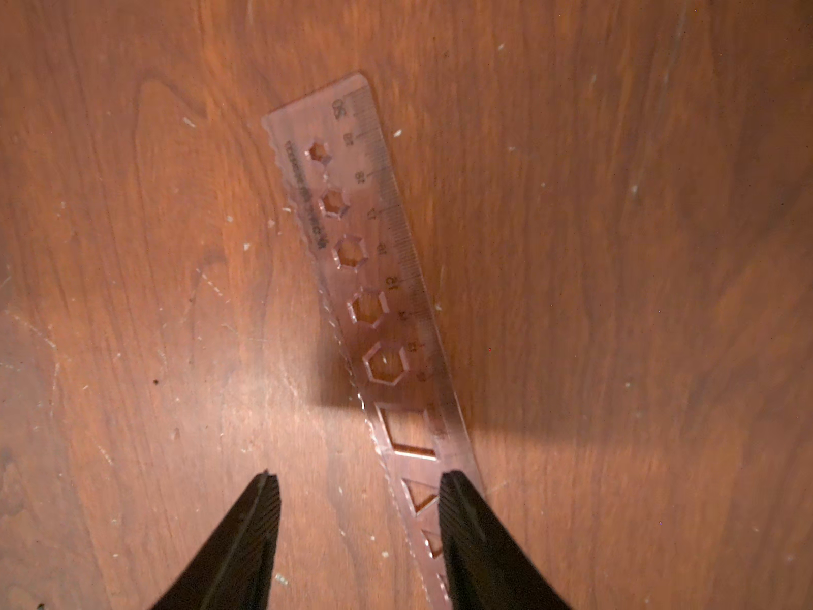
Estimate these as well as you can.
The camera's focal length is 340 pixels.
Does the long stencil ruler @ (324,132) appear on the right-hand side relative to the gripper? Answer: No.
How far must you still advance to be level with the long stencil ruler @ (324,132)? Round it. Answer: About 4 centimeters along the axis.
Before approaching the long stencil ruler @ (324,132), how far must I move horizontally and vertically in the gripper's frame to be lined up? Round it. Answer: It's 1 centimeter to the left and 8 centimeters up in the gripper's frame.
